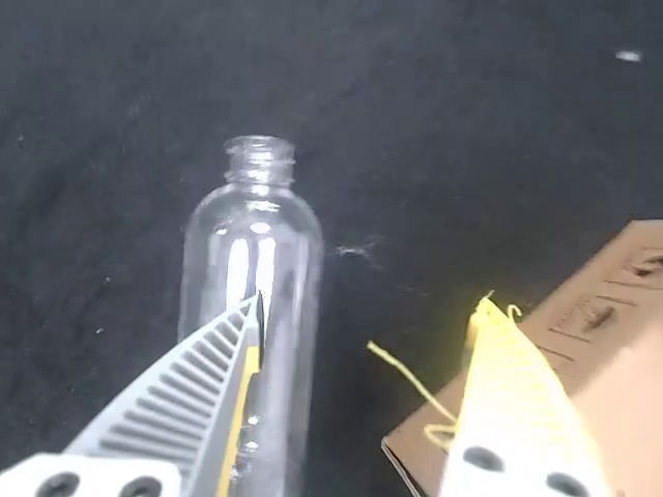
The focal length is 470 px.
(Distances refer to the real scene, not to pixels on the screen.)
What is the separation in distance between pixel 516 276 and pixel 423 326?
0.044 metres

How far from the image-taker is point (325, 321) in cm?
18.3

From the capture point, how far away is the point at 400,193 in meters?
0.186

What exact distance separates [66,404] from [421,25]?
0.194m

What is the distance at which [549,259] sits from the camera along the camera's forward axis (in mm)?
197

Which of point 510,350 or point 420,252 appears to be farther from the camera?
point 420,252

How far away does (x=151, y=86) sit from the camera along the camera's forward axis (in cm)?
17.0

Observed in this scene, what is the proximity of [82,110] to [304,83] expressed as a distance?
0.079 meters

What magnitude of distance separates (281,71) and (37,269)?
0.112 m

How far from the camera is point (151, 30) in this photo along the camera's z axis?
6.62 inches

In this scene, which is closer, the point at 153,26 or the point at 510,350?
the point at 510,350

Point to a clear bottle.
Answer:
(248,269)

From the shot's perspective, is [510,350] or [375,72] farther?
[375,72]

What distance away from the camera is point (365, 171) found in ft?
0.602

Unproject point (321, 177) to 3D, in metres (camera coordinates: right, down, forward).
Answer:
(0.001, -0.025, 0.180)

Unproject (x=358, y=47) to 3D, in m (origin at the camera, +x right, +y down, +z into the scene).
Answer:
(0.015, -0.075, 0.181)

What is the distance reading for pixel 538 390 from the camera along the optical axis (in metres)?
0.094

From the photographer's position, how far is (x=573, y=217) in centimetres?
19.8
